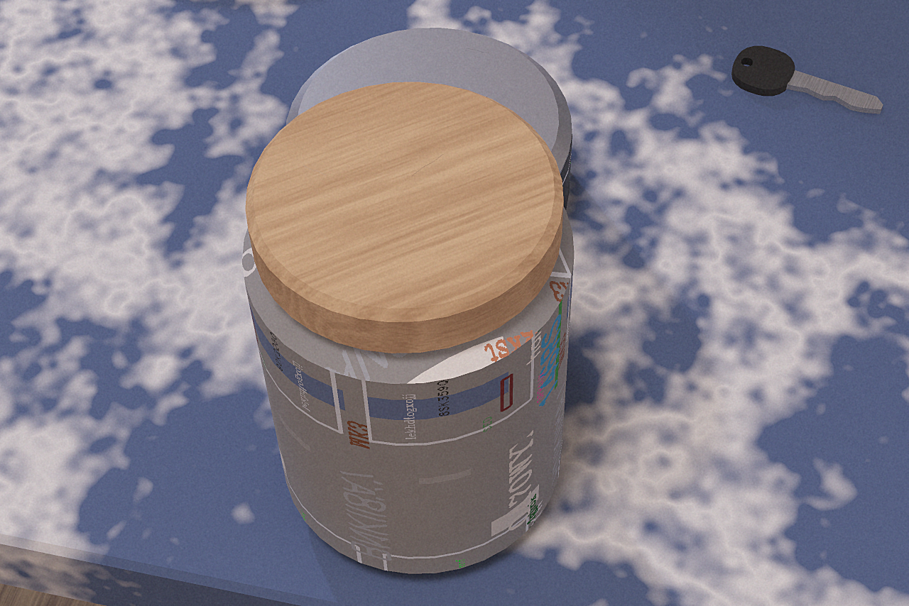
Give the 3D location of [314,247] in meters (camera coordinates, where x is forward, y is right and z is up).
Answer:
(0.329, -0.029, 0.012)

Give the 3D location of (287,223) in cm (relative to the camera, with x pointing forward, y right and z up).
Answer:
(33.3, -3.6, 1.7)

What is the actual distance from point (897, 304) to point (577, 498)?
11.6 cm

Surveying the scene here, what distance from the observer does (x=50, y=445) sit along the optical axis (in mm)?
434

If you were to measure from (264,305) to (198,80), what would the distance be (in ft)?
0.645

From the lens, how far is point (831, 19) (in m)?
0.531

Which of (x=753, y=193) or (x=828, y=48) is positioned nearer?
(x=753, y=193)

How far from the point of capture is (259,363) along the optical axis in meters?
0.449

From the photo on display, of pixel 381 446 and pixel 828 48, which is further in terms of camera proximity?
pixel 828 48

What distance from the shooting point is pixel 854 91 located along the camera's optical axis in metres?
0.506

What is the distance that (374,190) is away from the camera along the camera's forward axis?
33.9 cm

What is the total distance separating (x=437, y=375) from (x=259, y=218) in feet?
0.167

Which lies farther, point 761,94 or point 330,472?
point 761,94

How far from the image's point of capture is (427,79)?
0.468 meters

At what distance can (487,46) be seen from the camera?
47.6 centimetres

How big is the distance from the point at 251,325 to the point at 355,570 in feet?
0.285

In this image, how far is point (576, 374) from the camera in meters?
0.445
